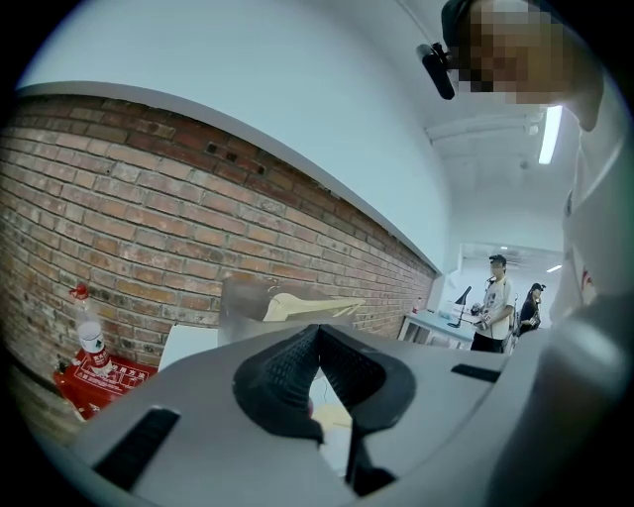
[request] How far into the scene is the spot at pixel [448, 232], counting from the camera? (Unit: millimetres) Number only.
[reply] 2078
[request] Give the pixel coordinates of any container.
[reply] [249, 298]
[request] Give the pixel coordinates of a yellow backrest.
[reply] No yellow backrest in this image
